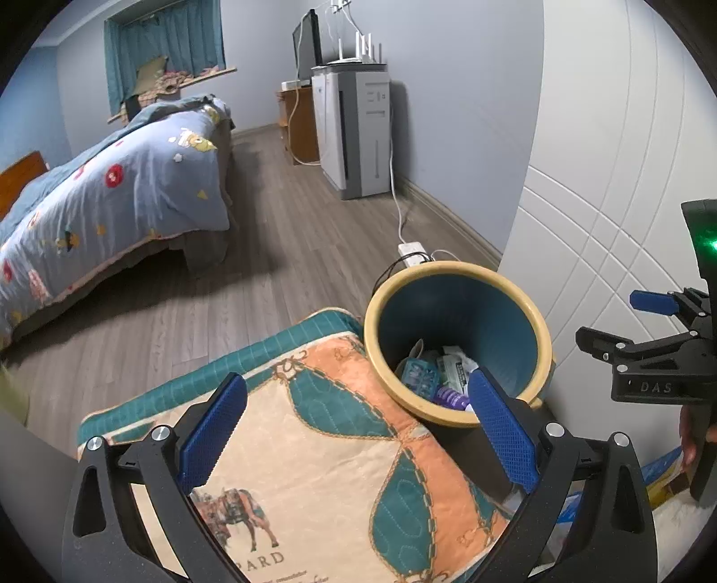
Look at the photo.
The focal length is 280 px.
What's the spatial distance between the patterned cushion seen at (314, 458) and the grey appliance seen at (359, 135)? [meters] 1.081 m
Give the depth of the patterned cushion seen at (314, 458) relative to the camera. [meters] 0.257 m
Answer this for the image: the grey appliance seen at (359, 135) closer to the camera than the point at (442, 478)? nope
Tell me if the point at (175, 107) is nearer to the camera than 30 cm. nope
